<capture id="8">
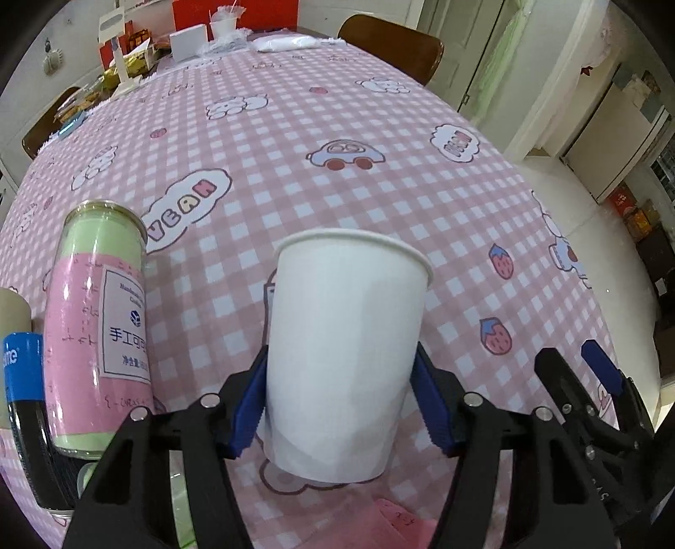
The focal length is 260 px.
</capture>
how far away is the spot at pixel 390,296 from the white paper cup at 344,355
1.0 inches.
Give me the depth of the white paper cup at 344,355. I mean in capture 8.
3.0 inches.
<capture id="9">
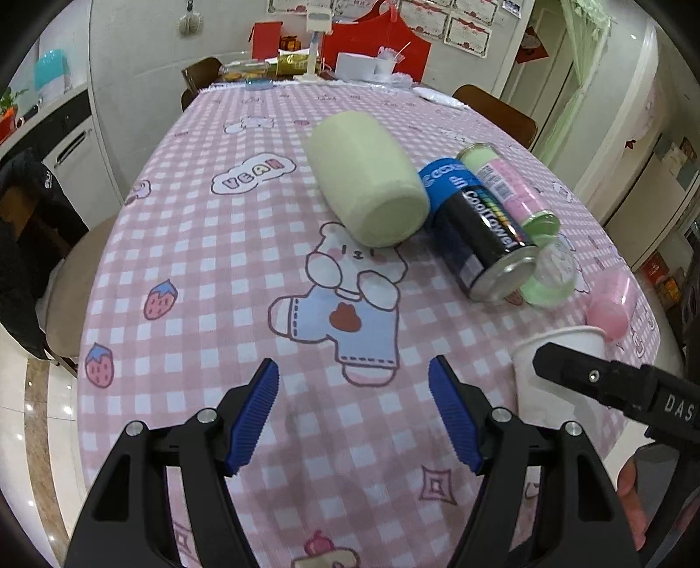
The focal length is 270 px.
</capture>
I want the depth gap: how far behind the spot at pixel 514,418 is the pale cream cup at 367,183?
3.7 inches.
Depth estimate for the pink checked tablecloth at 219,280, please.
6.6 inches.
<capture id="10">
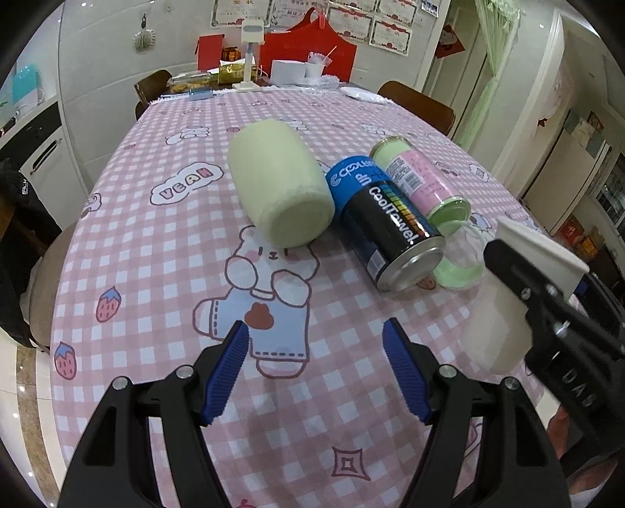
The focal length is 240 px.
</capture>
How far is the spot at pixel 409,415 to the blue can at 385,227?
5.3 inches.
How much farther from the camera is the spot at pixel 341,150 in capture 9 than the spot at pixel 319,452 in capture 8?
4.1 inches.
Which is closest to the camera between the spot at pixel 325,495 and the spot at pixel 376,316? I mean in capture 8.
The spot at pixel 376,316.
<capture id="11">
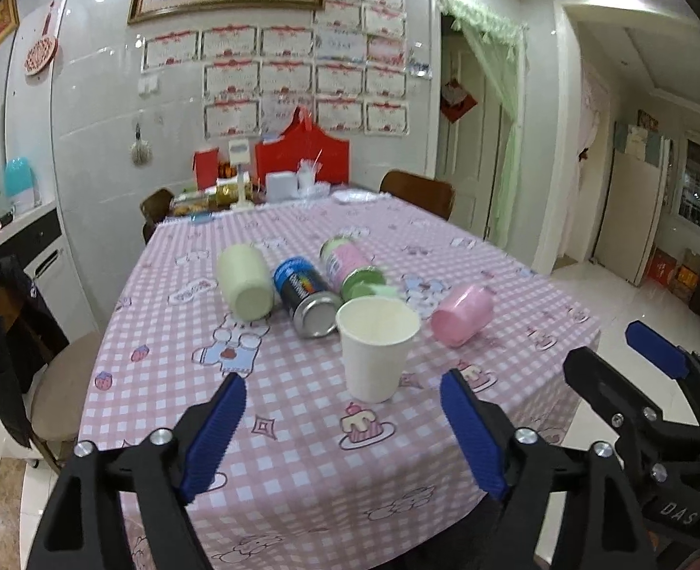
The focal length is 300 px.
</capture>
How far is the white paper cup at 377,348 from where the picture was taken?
9.2 inches.
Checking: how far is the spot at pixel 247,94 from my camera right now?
44.7 inches.
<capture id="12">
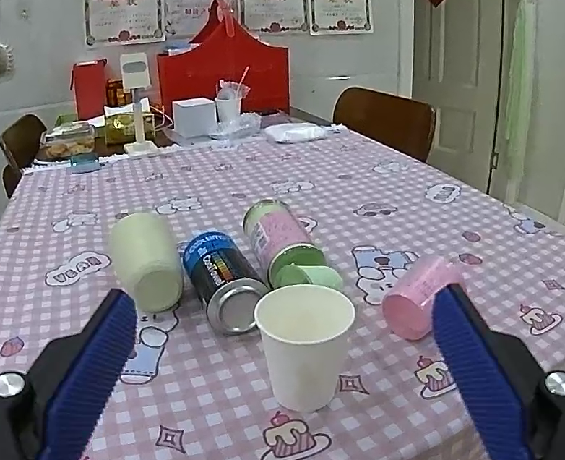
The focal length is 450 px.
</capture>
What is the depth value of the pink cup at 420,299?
15.5 inches.
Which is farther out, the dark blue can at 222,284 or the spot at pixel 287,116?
The spot at pixel 287,116.
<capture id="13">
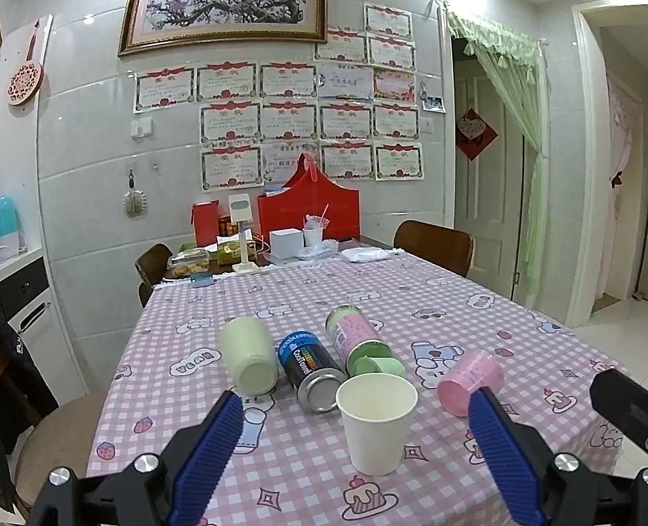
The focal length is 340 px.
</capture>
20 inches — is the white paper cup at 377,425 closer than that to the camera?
Yes.
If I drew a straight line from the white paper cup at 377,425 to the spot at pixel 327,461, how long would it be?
3.9 inches.
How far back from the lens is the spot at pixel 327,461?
12.0 inches.
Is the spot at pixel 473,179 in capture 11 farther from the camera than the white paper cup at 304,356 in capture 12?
Yes.
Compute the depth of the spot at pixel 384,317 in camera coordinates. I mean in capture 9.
6.9 inches.
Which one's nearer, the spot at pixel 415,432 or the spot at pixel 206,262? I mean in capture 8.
The spot at pixel 415,432.
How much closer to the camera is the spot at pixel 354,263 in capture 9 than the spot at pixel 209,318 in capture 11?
7.5 inches.
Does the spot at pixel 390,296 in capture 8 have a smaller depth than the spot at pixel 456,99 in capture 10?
Yes.
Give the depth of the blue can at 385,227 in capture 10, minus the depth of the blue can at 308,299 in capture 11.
-6.8 inches.
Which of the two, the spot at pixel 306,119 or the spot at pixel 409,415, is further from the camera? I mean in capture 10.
The spot at pixel 306,119.
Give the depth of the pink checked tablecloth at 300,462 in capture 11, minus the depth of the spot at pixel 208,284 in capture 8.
2.7 inches.
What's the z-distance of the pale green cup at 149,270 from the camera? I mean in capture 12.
17.0 inches.
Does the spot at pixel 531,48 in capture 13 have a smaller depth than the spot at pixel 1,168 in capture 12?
No.
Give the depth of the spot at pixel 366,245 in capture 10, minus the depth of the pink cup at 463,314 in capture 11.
-6.3 inches.
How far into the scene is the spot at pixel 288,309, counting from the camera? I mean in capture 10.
6.7 inches.
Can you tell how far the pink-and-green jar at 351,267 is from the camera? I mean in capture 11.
15.9 inches.
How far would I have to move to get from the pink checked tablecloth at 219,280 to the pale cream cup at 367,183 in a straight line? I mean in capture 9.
4.6 inches.
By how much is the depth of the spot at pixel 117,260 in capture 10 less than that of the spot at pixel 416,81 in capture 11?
49.5 inches.
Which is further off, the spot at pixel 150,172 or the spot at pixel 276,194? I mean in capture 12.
The spot at pixel 150,172.
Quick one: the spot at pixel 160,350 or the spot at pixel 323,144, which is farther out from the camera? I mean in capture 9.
The spot at pixel 323,144.
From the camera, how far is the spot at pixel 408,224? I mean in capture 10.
6.1 inches.
